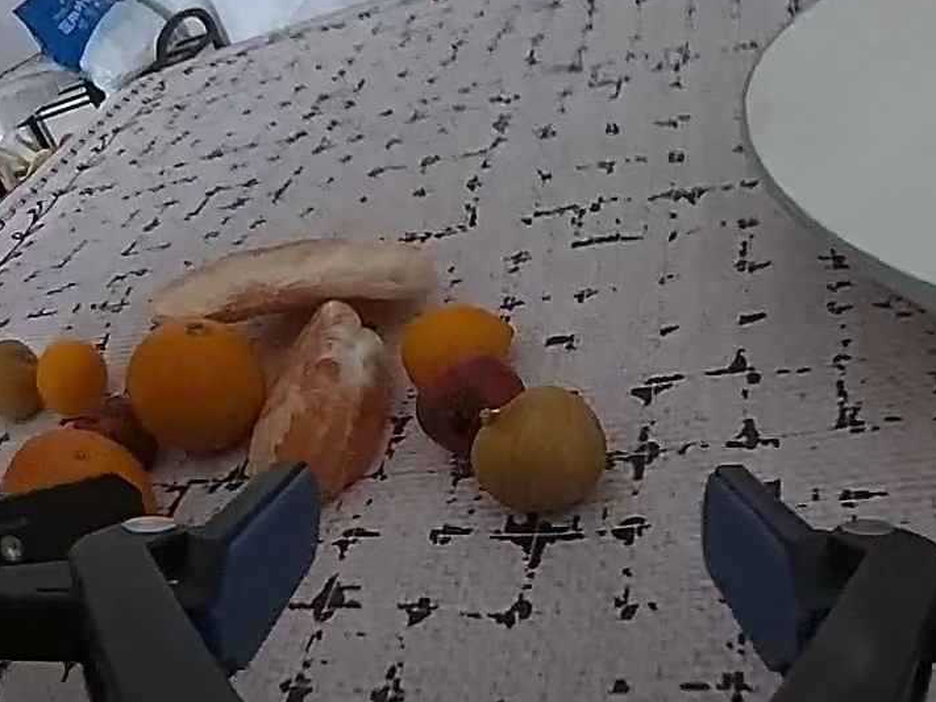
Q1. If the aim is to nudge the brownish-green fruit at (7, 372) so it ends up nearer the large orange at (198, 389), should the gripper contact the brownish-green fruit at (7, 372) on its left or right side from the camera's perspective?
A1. Left

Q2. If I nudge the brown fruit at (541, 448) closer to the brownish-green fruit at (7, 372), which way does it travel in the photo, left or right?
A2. Left

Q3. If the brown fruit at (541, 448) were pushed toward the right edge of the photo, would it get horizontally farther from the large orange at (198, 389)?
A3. Yes

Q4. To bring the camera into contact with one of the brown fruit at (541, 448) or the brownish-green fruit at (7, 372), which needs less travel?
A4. The brown fruit

